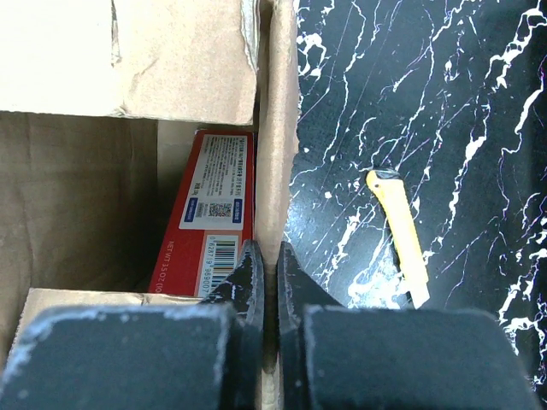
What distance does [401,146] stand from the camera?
1.082ft

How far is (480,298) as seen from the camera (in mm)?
350

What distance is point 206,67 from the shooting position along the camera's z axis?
10.2 centimetres

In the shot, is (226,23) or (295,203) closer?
(226,23)

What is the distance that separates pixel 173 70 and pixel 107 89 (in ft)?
0.071

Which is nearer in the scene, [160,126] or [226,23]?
[226,23]

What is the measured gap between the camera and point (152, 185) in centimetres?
29.6

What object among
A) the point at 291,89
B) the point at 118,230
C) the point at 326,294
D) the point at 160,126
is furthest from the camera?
the point at 160,126

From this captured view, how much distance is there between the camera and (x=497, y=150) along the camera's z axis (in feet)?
1.103

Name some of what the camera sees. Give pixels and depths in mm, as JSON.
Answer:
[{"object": "red carton", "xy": [209, 201], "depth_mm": 207}]

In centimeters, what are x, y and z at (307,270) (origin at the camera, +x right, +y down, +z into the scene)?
(3.0, 6.2, 33.6)

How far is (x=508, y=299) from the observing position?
35.2 cm

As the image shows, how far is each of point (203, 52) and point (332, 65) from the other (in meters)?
0.247

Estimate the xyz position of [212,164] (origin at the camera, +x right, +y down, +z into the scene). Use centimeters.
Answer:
(-4.6, -3.2, 24.1)

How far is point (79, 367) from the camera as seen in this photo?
0.031m

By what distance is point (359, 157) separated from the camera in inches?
12.94

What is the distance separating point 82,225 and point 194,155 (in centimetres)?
9.5

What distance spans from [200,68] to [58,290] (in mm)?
104
